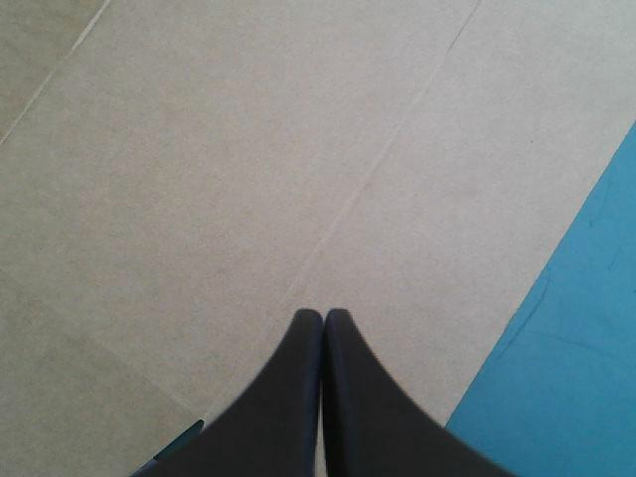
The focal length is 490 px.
- viewer distance to the point at (x=611, y=434): 235 millimetres.
- the point at (x=371, y=35) depth: 276 millimetres.
- the point at (x=358, y=112) depth value: 270 millimetres.
